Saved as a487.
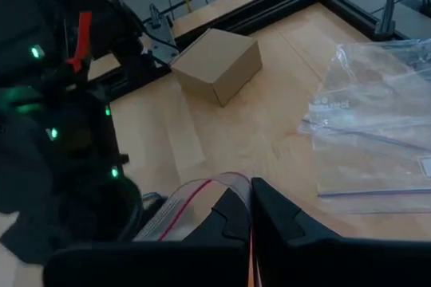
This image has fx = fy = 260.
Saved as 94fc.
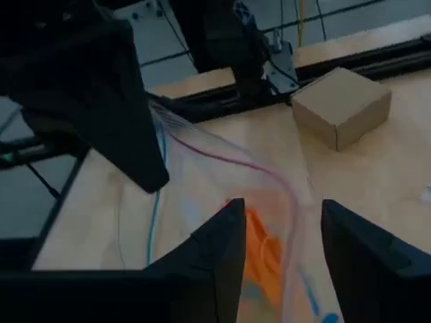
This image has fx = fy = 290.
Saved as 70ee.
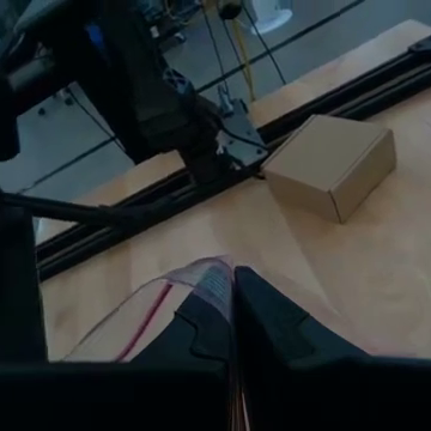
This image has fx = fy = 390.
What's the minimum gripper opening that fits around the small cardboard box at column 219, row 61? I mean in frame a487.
13.1 cm.
